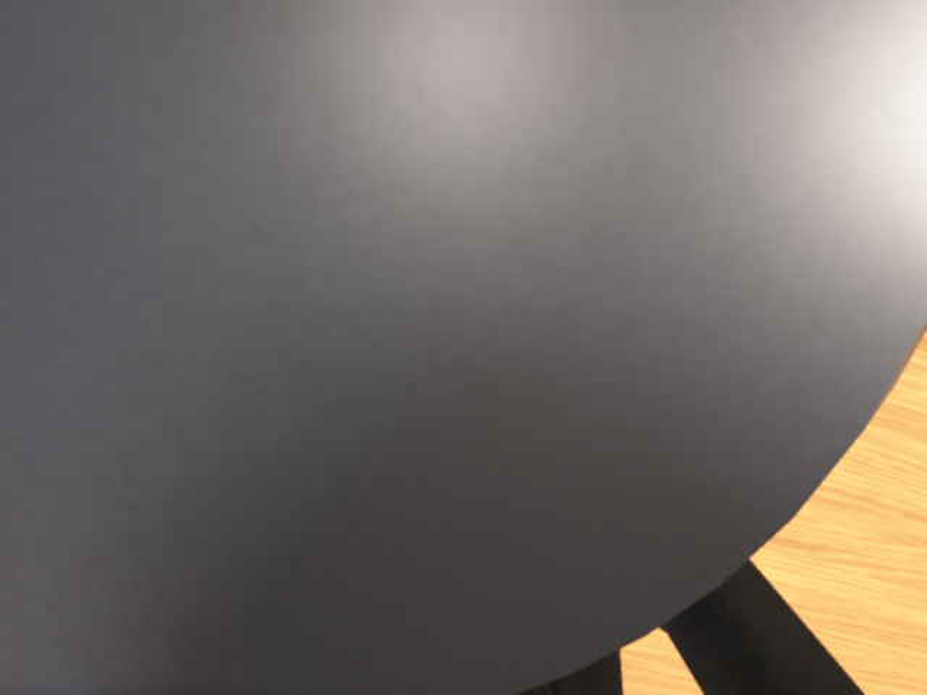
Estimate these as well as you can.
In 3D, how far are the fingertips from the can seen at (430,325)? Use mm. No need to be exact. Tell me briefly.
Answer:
Looks like 83 mm.
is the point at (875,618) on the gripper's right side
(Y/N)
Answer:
Y
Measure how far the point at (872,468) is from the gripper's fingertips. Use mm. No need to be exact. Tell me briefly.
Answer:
137 mm away.
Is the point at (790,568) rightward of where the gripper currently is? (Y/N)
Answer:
Y
